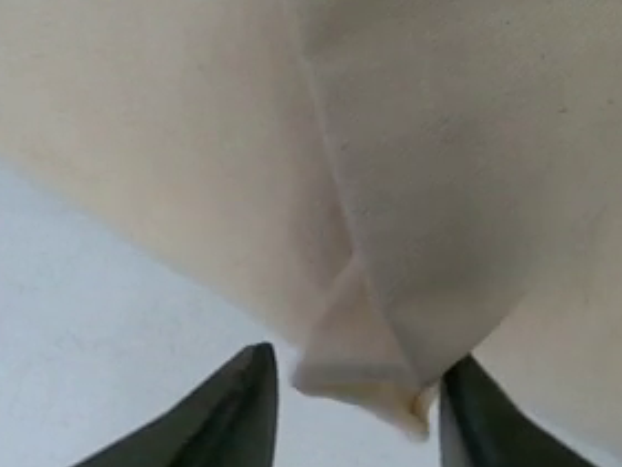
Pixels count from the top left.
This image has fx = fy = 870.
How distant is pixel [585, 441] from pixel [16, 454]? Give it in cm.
Approximately 20.3 cm
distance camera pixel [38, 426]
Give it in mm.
Approximately 309 mm
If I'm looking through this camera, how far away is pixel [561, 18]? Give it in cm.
Approximately 16.0 cm
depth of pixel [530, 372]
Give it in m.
Approximately 0.212 m
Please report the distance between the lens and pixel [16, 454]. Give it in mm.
Approximately 317 mm
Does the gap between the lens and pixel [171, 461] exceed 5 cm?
Yes
